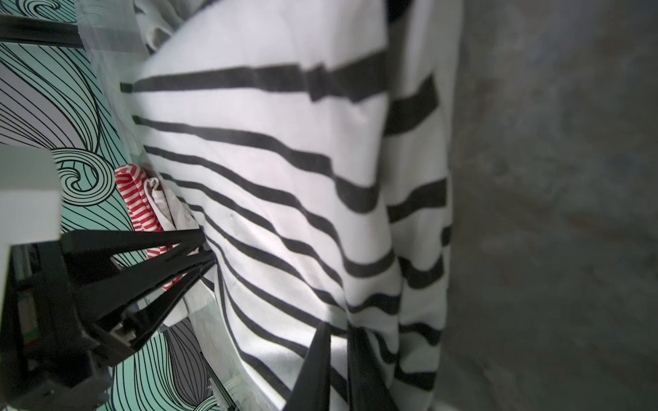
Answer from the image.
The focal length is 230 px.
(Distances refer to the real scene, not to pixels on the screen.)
The straight-line distance between the spot at (x=155, y=217) and the spot at (x=146, y=351) is seventeen inches.
Ranking the spot at (x=306, y=248) and the spot at (x=362, y=386) by depth, the farther comes out as the spot at (x=306, y=248).
Straight-line distance, the spot at (x=362, y=386) to the spot at (x=165, y=257): seven inches.
